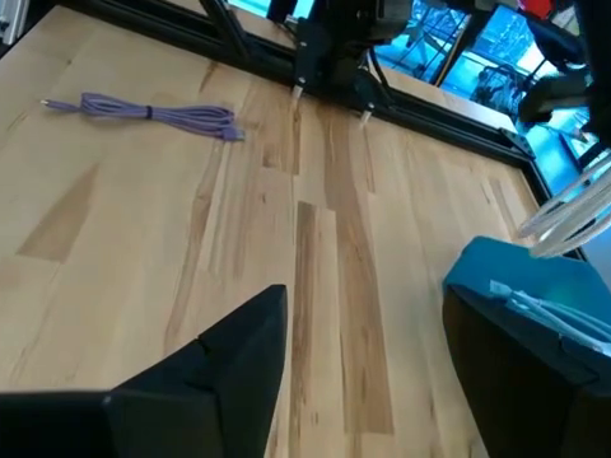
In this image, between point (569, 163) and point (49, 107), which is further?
point (569, 163)

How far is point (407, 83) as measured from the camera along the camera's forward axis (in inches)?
28.42

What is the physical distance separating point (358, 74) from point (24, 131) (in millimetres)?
415

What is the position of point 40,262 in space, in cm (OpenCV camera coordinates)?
(-19.1, 2.4, 30.9)

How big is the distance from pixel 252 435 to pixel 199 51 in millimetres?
555

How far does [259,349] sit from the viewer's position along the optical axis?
0.078 metres

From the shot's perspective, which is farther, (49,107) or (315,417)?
(49,107)

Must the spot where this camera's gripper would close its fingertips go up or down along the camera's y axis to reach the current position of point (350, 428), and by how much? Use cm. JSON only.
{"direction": "down", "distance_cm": 13.2}

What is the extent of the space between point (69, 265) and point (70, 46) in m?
0.287

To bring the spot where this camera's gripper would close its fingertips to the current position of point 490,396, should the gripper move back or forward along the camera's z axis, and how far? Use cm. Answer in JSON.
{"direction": "back", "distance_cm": 2.9}

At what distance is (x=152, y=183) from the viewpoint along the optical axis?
1.278 ft

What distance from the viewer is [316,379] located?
0.324m

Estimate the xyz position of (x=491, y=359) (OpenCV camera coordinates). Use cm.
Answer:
(3.6, 2.5, 7.8)

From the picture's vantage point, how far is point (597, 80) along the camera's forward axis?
0.318 meters

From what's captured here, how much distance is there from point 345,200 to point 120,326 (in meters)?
0.267

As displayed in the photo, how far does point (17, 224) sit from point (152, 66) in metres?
0.259

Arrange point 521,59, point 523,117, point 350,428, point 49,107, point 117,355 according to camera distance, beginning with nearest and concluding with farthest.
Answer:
point 117,355 < point 350,428 < point 523,117 < point 49,107 < point 521,59

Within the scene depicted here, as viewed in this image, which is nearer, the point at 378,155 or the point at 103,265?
the point at 103,265

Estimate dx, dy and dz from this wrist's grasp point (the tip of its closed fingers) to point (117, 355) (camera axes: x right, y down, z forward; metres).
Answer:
(-0.145, 0.067, 0.179)

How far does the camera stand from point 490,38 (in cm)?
320.8

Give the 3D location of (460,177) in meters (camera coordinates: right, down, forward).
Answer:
(0.228, -0.076, 0.594)

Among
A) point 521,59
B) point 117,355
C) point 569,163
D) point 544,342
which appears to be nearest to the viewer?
point 544,342

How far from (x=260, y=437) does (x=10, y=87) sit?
452 mm

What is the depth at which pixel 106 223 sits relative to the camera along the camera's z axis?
0.347 metres

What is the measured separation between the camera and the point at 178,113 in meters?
0.454

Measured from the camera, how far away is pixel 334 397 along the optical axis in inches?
12.60

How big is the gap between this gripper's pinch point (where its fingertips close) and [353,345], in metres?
0.262
